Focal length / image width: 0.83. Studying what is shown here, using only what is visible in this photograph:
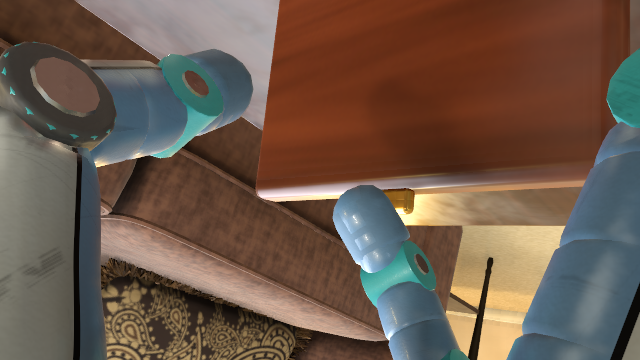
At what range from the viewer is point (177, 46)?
353mm

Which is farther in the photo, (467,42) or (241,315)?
(241,315)

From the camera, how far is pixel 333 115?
0.588 ft

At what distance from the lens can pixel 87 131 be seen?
65mm

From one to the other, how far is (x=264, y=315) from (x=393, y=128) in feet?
3.41

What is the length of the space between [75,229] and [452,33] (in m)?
0.12

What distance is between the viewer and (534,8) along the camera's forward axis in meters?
0.13

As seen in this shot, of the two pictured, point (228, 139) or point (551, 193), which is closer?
point (551, 193)

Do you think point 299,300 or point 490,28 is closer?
point 490,28

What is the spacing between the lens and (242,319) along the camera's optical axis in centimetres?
111.5

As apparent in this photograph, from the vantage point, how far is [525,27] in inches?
5.26

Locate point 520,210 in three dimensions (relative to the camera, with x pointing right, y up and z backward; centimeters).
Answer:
(16.3, -2.5, -43.1)

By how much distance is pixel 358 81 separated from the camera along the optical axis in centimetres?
17.4

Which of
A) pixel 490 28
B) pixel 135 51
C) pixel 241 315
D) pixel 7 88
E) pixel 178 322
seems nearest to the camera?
pixel 7 88

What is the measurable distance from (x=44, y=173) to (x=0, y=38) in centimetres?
65.8

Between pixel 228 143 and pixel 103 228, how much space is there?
22.7 centimetres

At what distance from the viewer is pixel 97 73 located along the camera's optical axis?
7.4 cm

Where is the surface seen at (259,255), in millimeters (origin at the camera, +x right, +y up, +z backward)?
(-95, -119, -836)

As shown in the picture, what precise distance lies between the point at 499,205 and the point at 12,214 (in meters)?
0.42

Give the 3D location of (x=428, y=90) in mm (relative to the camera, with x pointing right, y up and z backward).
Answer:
(31, 26, -152)

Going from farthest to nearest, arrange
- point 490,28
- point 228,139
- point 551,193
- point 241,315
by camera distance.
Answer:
point 241,315
point 228,139
point 551,193
point 490,28

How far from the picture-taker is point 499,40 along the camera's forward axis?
13.8cm

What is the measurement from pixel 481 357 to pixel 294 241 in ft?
6.78
